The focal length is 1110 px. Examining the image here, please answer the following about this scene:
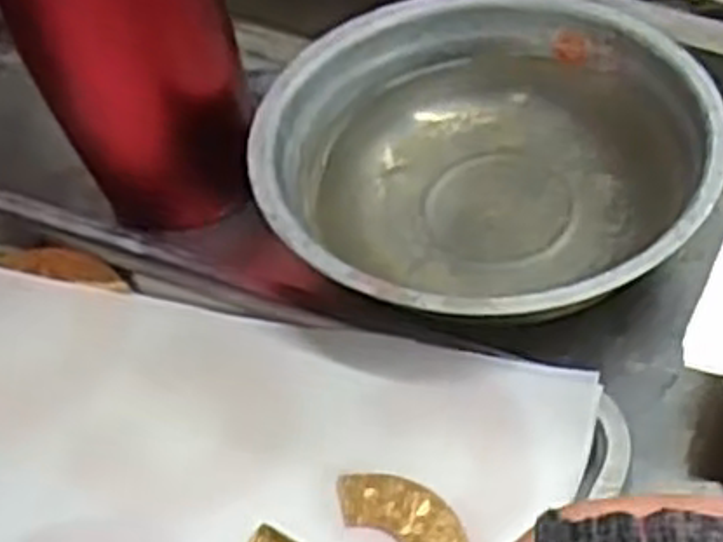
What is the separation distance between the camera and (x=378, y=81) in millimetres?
557

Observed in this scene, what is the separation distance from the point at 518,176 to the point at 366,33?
9.8 cm

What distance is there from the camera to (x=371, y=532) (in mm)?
428

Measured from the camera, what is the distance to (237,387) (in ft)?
1.588

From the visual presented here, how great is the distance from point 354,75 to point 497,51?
70 millimetres

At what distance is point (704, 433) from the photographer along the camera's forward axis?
0.439 meters

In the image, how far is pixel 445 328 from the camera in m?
0.482

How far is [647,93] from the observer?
534 mm

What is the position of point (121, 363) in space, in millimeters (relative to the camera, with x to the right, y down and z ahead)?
(-94, 41, 503)

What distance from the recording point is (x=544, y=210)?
1.728 ft

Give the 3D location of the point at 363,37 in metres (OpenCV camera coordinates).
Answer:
(0.006, -0.109, 0.561)

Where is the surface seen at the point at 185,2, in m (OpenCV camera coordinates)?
(-0.064, -0.107, 0.503)

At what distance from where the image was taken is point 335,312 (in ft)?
1.652

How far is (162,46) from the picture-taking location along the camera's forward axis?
19.89 inches

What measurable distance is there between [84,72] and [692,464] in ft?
0.959
